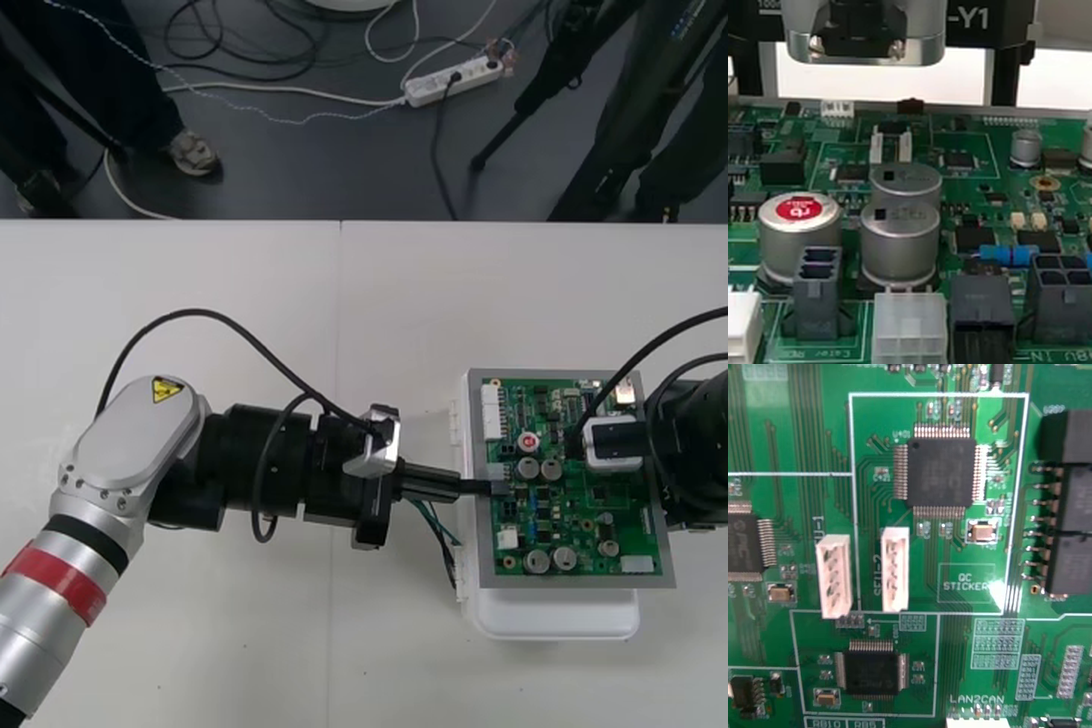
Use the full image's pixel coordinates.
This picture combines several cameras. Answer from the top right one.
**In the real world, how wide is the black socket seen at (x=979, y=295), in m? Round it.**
approximately 0.01 m

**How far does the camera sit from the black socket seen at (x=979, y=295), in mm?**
approximately 123 mm

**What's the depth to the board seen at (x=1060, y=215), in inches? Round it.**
approximately 7 in

